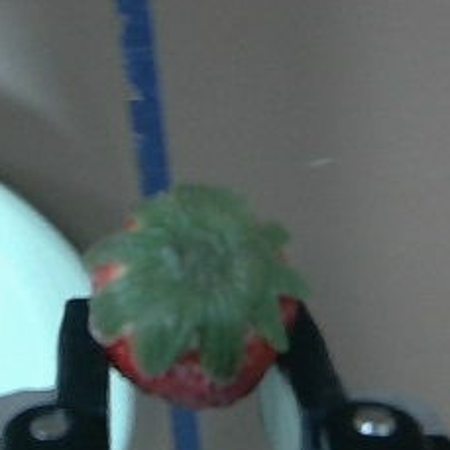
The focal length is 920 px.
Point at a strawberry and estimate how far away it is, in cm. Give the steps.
Position in the image: (195, 289)
Opposite edges: (127, 226), (268, 366)
Size in pixels = √((268 − 127)² + (366 − 226)²) = 199 px
Real size ≈ 2.9 cm
Depth = focal length × real size / size in pixels = 920 × 2.9 / 199 = 13.4 cm
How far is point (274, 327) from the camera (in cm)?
13.1
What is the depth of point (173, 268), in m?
0.131
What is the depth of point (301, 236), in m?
0.292
